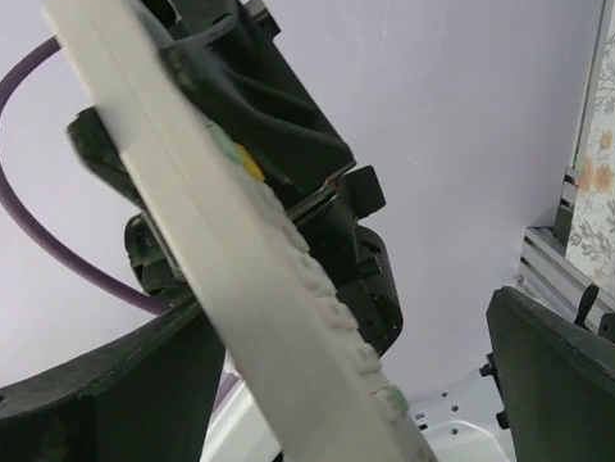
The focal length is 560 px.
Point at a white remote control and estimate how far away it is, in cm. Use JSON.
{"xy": [331, 404], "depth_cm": 10.2}
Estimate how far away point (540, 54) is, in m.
0.653
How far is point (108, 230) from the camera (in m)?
0.669
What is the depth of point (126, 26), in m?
0.129
